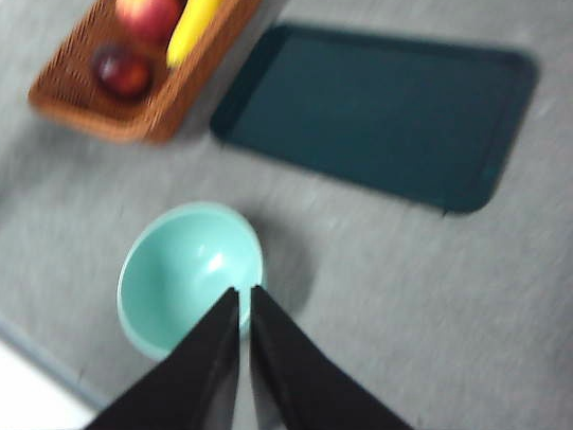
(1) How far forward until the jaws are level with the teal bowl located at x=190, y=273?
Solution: 25.7 centimeters.
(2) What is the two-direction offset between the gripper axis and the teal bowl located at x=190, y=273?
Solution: Left 4.6 centimeters, then down 14.9 centimeters.
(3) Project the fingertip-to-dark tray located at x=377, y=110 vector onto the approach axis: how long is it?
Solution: 31.8 centimeters.
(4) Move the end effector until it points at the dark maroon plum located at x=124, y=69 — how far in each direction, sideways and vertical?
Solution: Left 12.6 centimeters, then up 0.5 centimeters.
